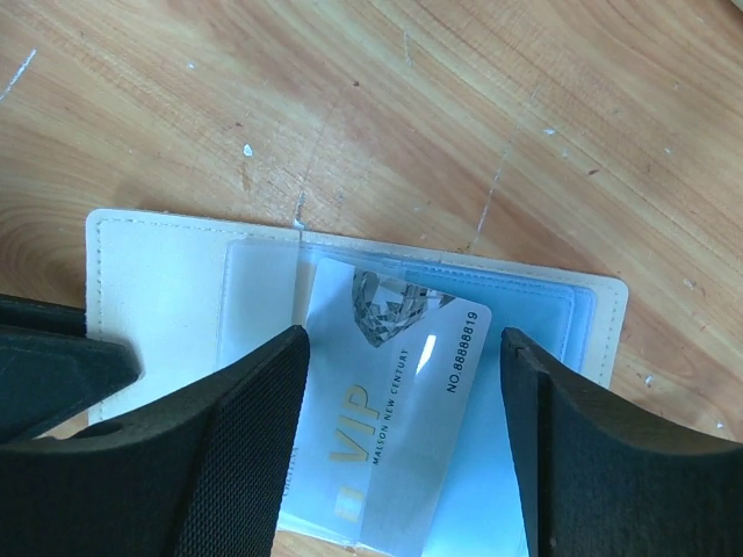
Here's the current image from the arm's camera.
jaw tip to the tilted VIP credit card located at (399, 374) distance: 10 millimeters
